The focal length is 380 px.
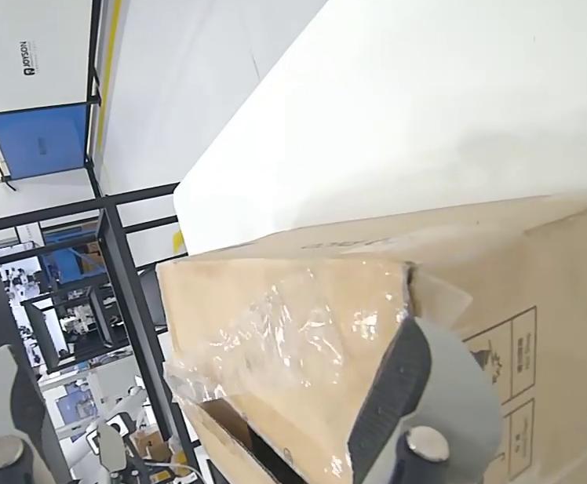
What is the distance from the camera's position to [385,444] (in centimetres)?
7.9

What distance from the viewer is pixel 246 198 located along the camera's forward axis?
525mm

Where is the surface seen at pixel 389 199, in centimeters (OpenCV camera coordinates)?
(7.7, -3.0, 34.1)

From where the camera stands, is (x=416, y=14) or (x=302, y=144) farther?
(x=302, y=144)

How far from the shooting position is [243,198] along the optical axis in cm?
53.3

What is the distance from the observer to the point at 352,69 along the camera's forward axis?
347mm

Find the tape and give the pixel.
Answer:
(282, 340)

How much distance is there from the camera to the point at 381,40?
1.048ft

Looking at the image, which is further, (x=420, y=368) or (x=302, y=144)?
(x=302, y=144)

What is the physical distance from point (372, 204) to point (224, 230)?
31.4 centimetres

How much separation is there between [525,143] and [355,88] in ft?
0.469

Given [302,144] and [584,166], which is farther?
[302,144]

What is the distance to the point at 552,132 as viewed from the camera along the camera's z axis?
0.798ft

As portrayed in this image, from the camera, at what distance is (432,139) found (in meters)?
0.302

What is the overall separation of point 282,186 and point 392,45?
0.604 ft

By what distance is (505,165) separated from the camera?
0.874ft

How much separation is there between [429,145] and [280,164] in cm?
18.2

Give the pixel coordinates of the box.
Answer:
(299,301)

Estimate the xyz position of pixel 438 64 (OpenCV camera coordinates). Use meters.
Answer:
(0.094, -0.115, 0.290)
